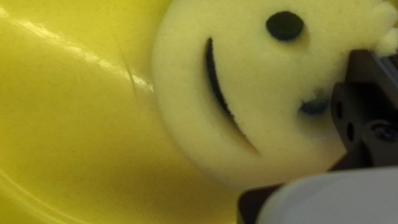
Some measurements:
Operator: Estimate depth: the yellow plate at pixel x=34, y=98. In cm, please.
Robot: About 20.8 cm.
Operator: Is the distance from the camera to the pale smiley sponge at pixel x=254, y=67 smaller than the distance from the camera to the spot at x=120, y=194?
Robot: yes
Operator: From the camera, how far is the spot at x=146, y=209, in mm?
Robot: It's roughly 234 mm from the lens.
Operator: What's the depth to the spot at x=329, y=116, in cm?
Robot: Roughly 16.7 cm from the viewpoint.
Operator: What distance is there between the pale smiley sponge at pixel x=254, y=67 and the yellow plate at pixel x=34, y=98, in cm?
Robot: I'd say 11.2 cm.
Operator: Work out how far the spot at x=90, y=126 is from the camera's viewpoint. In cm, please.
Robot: The depth is 21.5 cm.
